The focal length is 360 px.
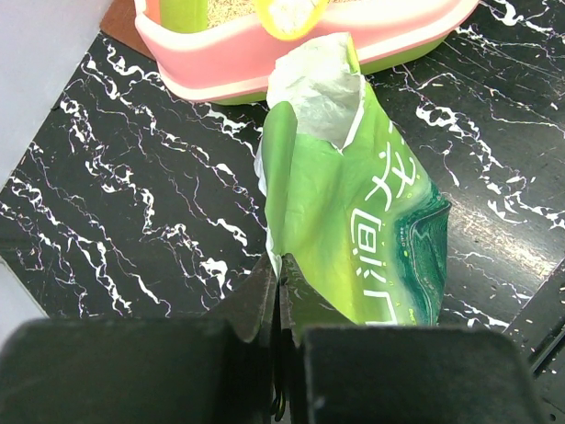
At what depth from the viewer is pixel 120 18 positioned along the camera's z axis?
555mm

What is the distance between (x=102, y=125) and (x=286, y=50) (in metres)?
0.35

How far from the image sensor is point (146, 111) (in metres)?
0.53

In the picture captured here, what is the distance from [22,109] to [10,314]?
0.32 meters

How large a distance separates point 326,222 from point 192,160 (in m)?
0.34

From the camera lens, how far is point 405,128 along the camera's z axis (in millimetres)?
404

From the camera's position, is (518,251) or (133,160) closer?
(518,251)

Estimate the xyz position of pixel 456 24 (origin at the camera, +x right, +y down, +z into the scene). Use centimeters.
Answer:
(15.6, -16.8, 31.9)

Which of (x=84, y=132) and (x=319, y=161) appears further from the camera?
(x=84, y=132)

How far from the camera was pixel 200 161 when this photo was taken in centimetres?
48.7

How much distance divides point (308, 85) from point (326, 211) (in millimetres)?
75

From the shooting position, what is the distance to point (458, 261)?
370 millimetres

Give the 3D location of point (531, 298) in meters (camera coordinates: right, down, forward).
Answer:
(0.245, 0.085, 0.348)

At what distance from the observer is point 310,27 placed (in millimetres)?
217

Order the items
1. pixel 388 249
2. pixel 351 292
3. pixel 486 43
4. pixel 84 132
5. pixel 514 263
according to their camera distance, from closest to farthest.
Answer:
pixel 351 292 < pixel 388 249 < pixel 514 263 < pixel 486 43 < pixel 84 132

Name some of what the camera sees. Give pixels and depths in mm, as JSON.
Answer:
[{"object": "litter box", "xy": [264, 68], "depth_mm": 366}, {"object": "green litter bag", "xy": [373, 212], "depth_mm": 233}]

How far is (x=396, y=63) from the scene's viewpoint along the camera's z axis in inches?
15.82

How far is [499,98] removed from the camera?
37.6 centimetres
